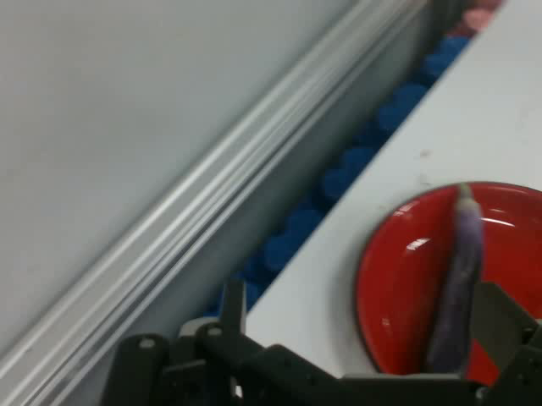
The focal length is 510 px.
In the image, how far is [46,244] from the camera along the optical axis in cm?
44.7

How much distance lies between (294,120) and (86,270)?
0.887 ft

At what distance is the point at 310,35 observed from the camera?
2.013 feet

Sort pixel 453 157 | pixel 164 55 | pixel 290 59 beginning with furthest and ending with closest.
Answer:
pixel 290 59 → pixel 453 157 → pixel 164 55

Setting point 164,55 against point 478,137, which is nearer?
point 164,55

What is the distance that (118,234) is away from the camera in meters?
0.516

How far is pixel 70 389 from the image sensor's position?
0.475 meters

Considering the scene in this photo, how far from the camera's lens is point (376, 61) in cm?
70.2

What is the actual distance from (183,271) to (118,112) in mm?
222

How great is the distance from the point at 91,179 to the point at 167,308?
20.6 centimetres

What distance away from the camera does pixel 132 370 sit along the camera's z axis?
0.364 ft

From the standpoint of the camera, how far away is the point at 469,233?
46.4 cm

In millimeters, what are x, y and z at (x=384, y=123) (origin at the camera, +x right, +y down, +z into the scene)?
(150, -105, 685)

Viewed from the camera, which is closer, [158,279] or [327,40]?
[158,279]

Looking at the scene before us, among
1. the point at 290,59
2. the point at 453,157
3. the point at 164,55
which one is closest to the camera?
the point at 164,55

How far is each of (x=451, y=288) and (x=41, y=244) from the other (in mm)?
355

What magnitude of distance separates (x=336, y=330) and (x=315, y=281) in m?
0.048

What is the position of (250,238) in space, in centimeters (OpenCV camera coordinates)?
(-2.8, 4.8, 68.0)

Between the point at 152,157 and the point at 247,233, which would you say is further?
the point at 247,233

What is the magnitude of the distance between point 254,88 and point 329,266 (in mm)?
226

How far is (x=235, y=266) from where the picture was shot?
26.79 inches

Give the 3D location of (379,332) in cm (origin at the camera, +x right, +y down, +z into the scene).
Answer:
(9.1, 11.1, 43.5)

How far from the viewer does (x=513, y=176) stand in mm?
500
